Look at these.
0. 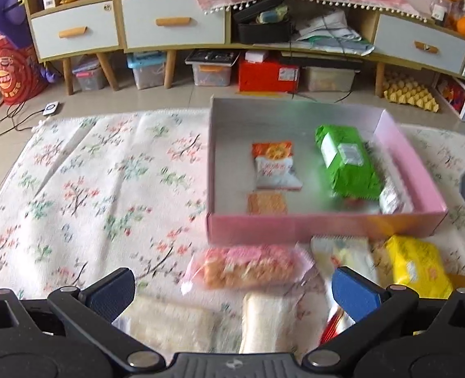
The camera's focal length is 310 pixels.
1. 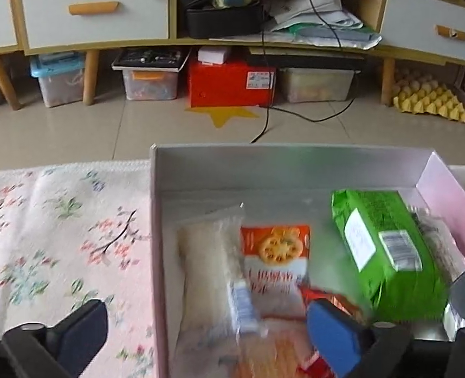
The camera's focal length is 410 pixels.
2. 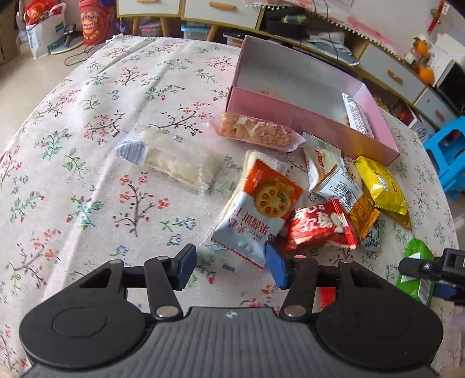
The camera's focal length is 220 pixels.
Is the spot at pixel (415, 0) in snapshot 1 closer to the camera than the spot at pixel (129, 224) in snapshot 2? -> no
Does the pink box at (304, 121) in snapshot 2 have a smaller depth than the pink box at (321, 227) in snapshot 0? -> yes
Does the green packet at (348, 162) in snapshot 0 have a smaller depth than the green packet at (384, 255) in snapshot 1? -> no
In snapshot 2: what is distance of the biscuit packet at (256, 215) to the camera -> approx. 6 inches
